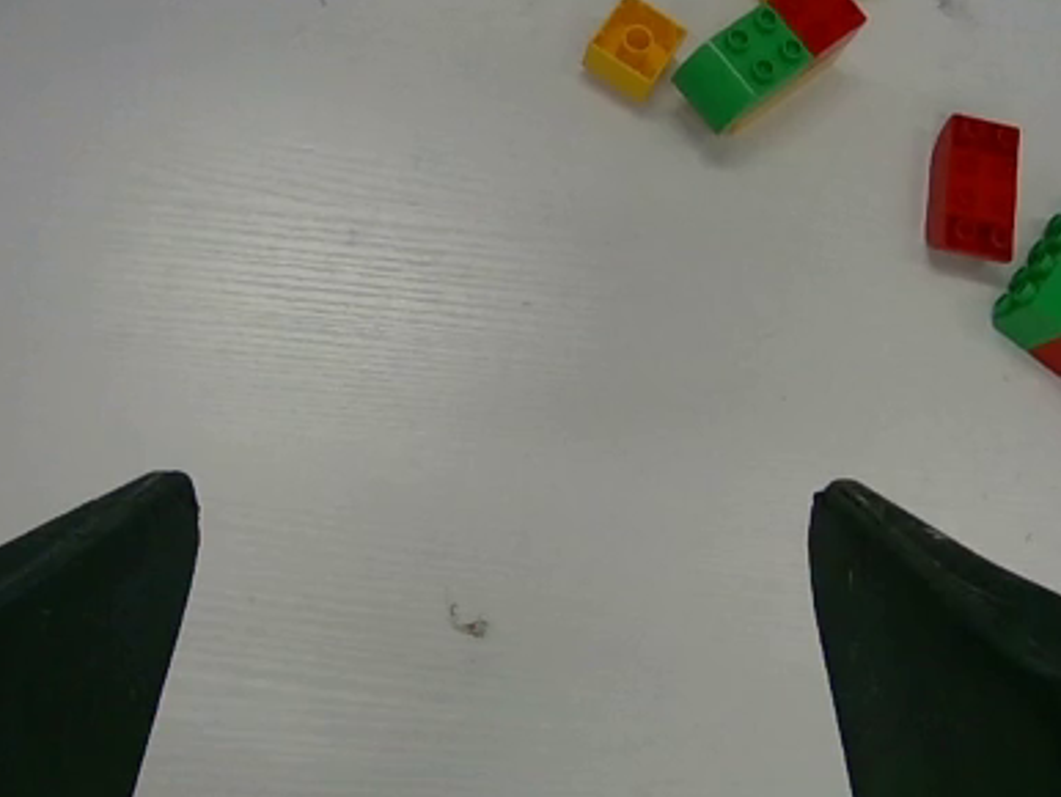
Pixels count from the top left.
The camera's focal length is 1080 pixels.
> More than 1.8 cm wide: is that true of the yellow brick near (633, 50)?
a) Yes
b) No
a) Yes
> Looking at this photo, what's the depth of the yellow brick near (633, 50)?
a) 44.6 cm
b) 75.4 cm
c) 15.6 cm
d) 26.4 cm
a) 44.6 cm
